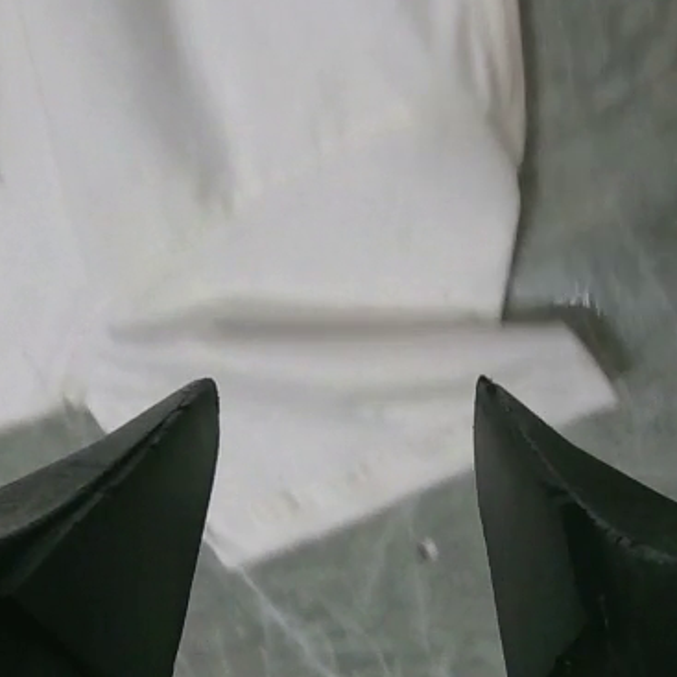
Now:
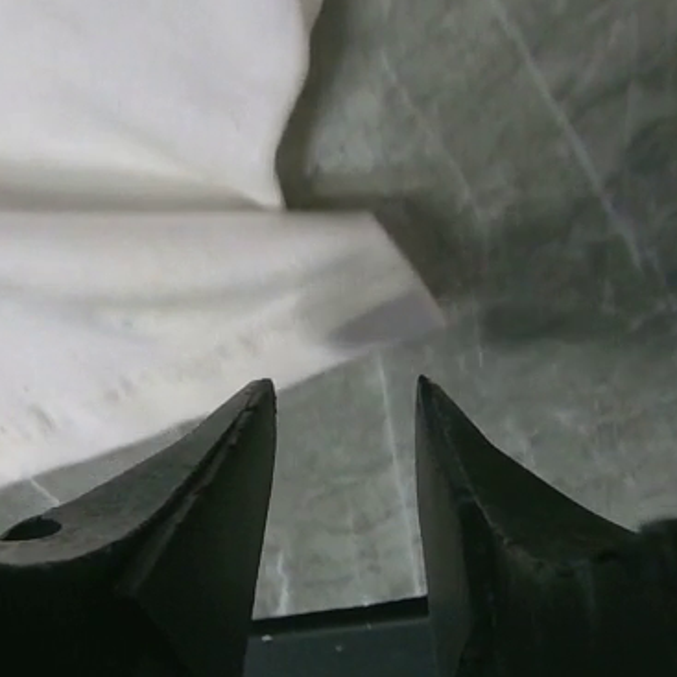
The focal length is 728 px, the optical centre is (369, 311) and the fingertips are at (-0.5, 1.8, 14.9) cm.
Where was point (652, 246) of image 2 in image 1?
out of view
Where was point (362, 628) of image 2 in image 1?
out of view
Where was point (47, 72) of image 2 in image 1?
[331, 240]
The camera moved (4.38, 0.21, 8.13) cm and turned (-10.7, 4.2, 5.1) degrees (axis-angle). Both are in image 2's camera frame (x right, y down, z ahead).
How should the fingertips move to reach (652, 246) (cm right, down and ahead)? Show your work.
In image 1: out of view, so can't triangulate
Depth by eye ~ 14.0 cm
Right of the camera = (x - centre x) * depth / focal length = (652 - 369) * 14.0 / 728 = 5.4 cm
Down from the camera = (y - centre y) * depth / focal length = (246 - 311) * 14.0 / 728 = -1.2 cm
From the fingertips = (right, down, depth) - fingertips = (5.4, -1.2, 14.0) - (-0.5, 1.8, 14.9) = (5.9, -3.0, -0.9) cm
Is that point where the fingertips would close? no
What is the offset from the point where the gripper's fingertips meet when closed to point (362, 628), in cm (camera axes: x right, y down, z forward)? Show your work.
In image 1: out of view, so can't triangulate
Depth by eye ~ 23.0 cm
Right of the camera = (x - centre x) * depth / focal length = (362 - 369) * 23.0 / 728 = -0.2 cm
Down from the camera = (y - centre y) * depth / focal length = (628 - 311) * 23.0 / 728 = 10.0 cm
From the fingertips = (right, down, depth) - fingertips = (-0.2, 10.0, 23.0) - (-0.5, 1.8, 14.9) = (0.3, 8.2, 8.1) cm
Is that point where the fingertips would close? no
